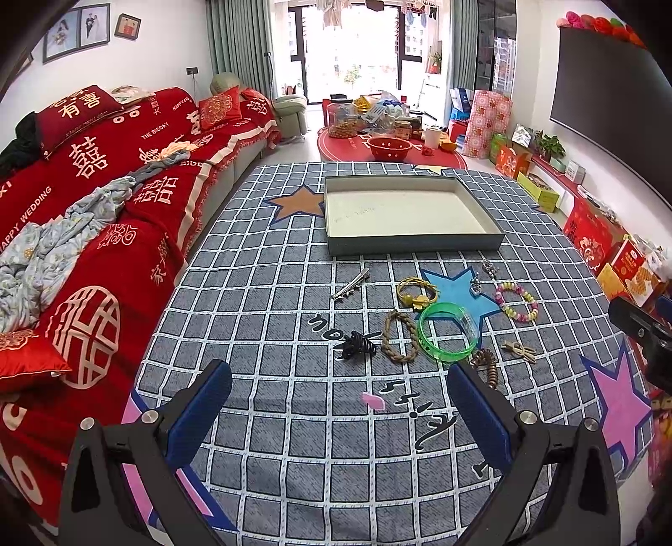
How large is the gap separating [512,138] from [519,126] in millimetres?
181

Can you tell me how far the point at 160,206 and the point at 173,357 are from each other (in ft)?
2.776

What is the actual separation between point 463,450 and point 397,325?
157 millimetres

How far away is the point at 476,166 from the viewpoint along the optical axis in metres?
2.063

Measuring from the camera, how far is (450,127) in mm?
2284

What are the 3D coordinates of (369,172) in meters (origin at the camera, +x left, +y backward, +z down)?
(-0.074, -0.578, -0.277)

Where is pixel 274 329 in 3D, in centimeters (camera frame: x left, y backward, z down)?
(7.4, -29.0, 4.9)

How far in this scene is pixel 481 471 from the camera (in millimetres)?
169

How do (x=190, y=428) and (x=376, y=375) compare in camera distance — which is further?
(x=376, y=375)

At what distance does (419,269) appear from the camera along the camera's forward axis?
34.8 cm

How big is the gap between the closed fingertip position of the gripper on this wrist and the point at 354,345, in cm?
13.5

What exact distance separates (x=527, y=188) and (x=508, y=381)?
209.9 cm

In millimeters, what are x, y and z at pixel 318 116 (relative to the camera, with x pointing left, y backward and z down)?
(333, -3468, -2722)

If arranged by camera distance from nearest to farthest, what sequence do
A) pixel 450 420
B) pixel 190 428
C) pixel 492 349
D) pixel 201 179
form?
1. pixel 190 428
2. pixel 450 420
3. pixel 492 349
4. pixel 201 179

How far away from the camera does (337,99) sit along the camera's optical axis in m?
1.206

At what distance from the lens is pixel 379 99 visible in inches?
50.78

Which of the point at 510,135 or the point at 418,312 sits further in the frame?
the point at 510,135

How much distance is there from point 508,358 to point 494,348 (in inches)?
0.89

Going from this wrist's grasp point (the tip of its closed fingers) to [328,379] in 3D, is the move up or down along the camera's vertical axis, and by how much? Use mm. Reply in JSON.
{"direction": "down", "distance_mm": 58}

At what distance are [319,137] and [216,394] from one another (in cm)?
138.8

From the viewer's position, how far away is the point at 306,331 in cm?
28.9

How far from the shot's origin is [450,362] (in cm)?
25.5

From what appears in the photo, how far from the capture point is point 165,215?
81.6 cm

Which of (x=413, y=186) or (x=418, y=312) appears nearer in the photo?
(x=418, y=312)

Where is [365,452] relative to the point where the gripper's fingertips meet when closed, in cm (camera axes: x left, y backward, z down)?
(-2.4, -6.6, 11.3)

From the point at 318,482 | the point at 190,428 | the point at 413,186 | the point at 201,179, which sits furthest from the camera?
the point at 201,179

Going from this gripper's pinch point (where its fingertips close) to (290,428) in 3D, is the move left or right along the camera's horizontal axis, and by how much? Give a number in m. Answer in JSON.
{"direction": "left", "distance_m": 0.045}
